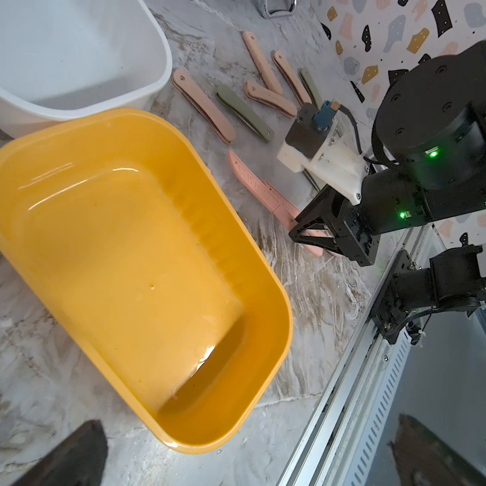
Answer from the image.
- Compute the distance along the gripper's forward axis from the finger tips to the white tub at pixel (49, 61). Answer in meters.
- About 0.25 m
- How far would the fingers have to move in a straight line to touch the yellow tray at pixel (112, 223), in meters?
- About 0.23 m
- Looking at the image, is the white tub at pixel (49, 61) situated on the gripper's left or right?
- Left
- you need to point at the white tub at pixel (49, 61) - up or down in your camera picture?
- Up
